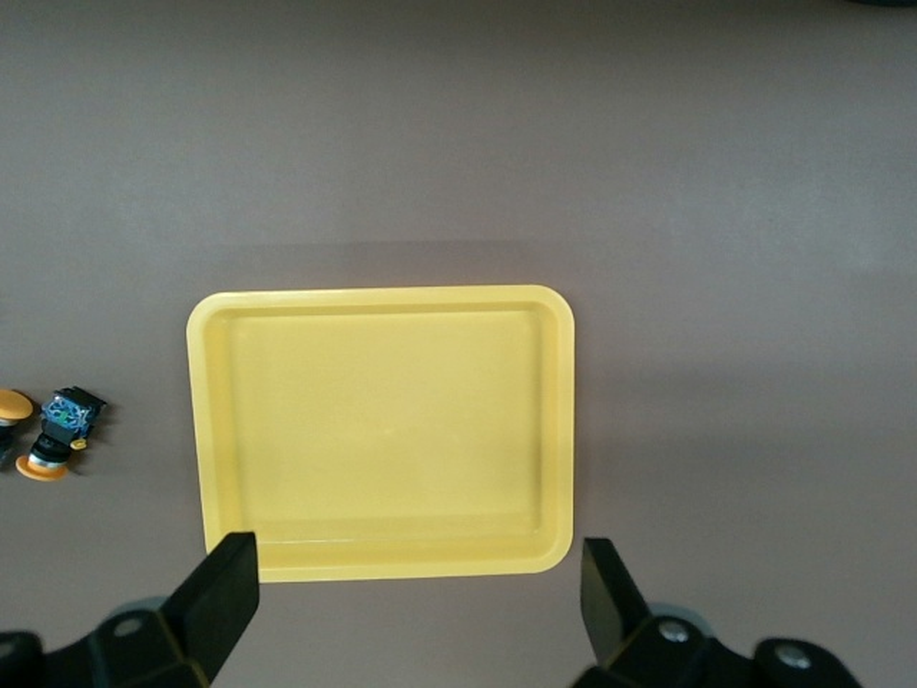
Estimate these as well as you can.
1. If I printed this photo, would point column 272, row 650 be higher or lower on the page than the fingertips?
lower
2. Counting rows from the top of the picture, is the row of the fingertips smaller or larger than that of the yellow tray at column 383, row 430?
larger
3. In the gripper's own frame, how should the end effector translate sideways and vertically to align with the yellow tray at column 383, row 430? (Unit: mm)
59 mm left, 59 mm down
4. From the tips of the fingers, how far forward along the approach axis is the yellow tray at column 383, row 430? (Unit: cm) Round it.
35 cm
